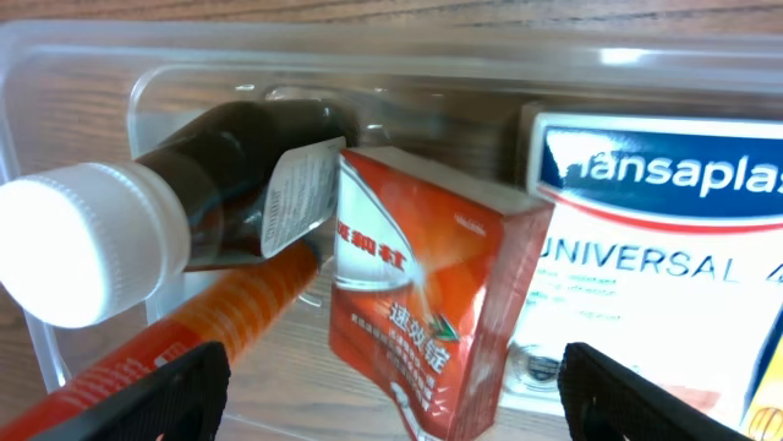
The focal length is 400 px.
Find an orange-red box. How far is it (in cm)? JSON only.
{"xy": [438, 239], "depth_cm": 11.7}
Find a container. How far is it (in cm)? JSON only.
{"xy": [107, 83], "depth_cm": 19.1}
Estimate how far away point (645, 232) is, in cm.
11.3
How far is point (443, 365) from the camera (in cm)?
12.2
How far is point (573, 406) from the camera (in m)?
0.088
